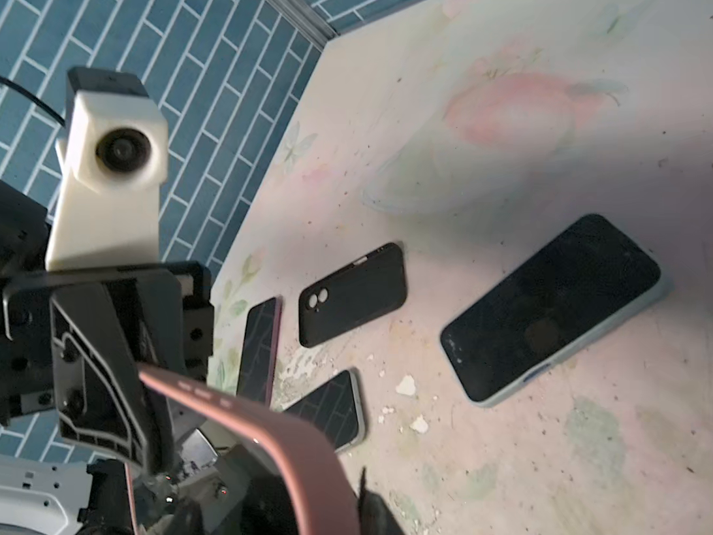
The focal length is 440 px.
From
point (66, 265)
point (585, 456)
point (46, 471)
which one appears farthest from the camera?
point (46, 471)

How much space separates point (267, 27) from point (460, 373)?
716 millimetres

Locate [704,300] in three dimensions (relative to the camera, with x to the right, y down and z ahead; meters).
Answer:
(0.199, 0.018, 0.305)

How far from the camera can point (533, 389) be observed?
1.134 feet

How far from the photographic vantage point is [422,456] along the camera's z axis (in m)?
0.379

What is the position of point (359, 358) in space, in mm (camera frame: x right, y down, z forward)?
(-1, 89, 467)

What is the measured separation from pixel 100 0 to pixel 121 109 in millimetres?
682

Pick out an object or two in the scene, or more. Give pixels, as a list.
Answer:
- case (313, 469)

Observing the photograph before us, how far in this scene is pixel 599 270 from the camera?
33.8 cm

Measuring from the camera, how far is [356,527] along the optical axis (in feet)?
0.268

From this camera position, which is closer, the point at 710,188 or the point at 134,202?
the point at 134,202

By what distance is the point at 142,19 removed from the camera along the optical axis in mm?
676

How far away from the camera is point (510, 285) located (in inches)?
14.87

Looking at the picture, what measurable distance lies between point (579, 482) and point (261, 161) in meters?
0.715

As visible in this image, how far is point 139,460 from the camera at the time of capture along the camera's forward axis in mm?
129

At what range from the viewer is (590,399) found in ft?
1.052

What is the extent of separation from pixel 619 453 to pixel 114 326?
11.70 inches

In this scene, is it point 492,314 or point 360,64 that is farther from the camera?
point 360,64
